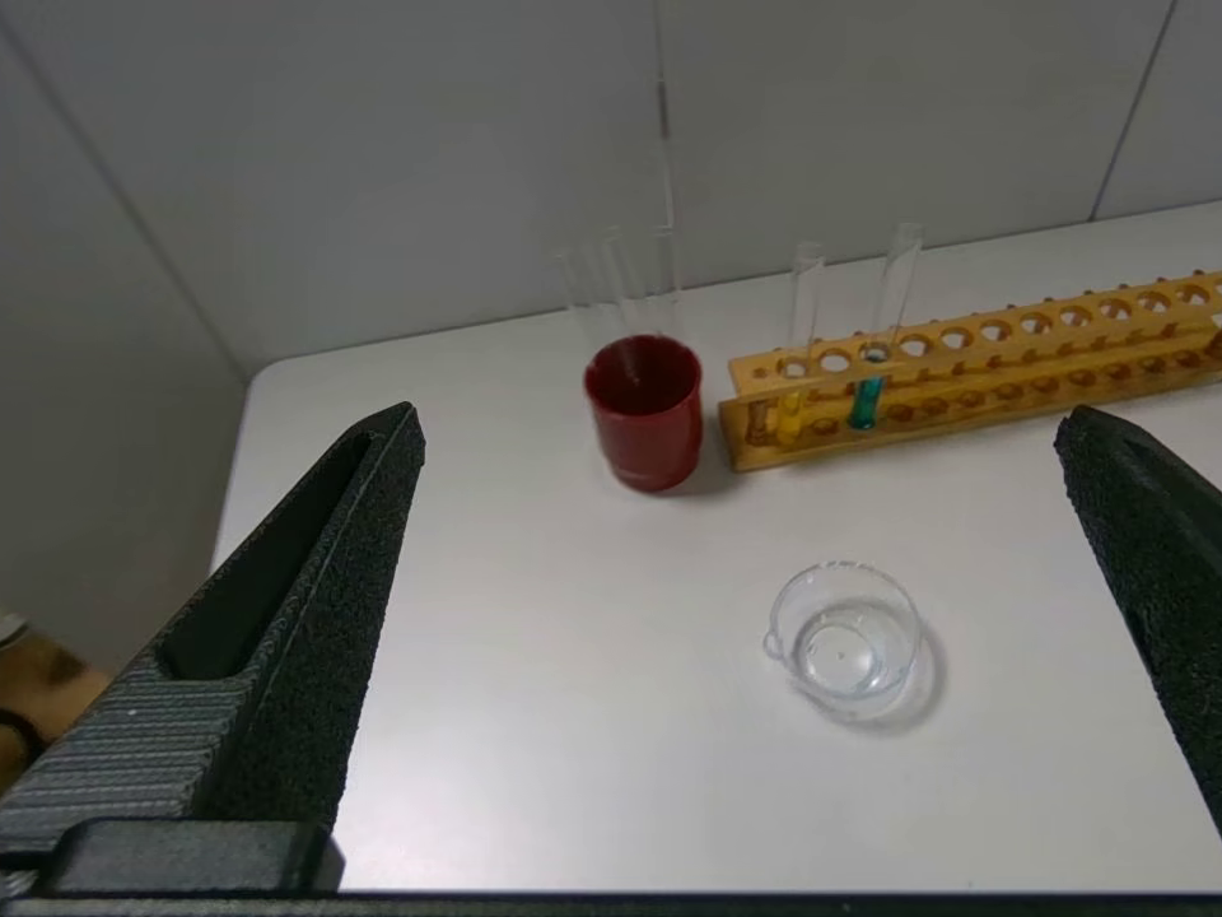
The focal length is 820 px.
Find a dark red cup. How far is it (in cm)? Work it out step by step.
Location: (640, 377)
Opposite edges: (641, 335), (645, 490)
Size in the image = sqrt((645 - 641)^2 + (490 - 335)^2) = 155 px
True size ≈ 11.2 cm
Depth = focal length * true size / size in the image = 820 * 11.2 / 155 = 59.3 cm
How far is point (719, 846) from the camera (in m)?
0.45
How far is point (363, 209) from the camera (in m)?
0.65
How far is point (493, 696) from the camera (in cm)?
51.5
